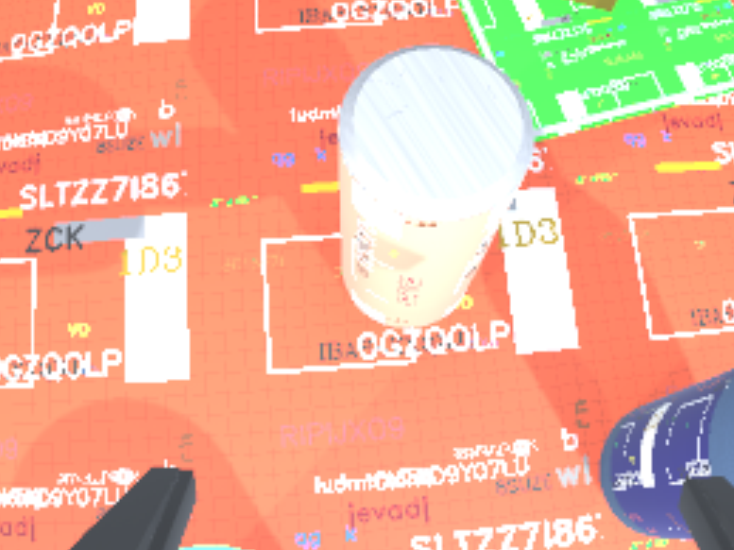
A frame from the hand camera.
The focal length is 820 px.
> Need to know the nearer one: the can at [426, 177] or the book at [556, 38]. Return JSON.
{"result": "can"}
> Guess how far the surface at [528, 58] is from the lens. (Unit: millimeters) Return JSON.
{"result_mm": 352}
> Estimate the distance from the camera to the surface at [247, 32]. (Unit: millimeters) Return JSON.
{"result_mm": 371}
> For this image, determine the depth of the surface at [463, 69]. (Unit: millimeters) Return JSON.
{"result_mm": 216}
